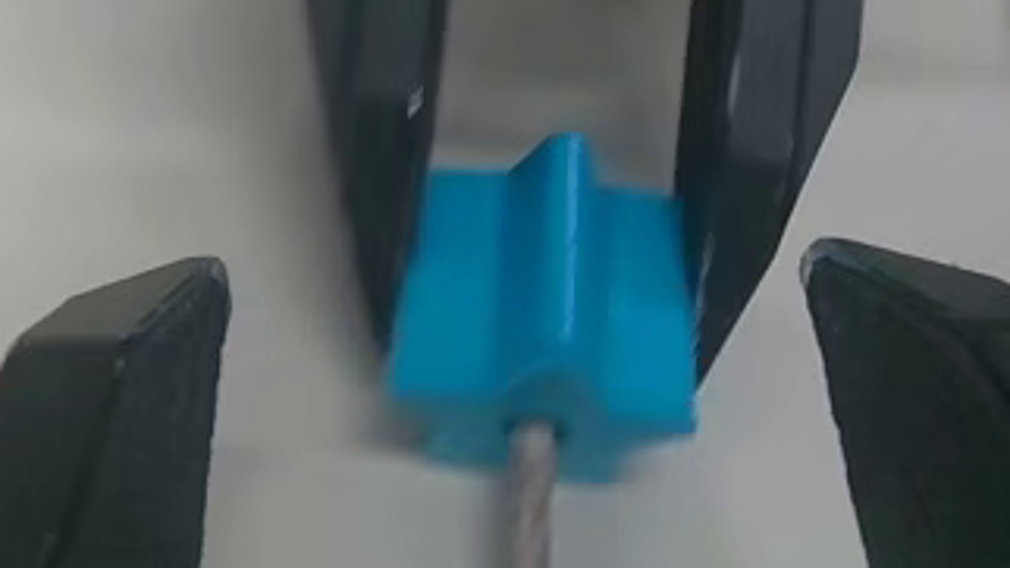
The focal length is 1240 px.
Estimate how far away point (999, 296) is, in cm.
7.9
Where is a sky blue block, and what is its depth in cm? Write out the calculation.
Pixel: (544, 293)
Edges: (399, 307), (691, 307)
Apparent span = 691 - 399 = 292 px
Real span ≈ 3.2 cm
Depth = focal length · real span / apparent span = 1240 · 3.2 / 292 = 13.6 cm
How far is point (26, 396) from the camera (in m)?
0.069
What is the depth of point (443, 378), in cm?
13.4
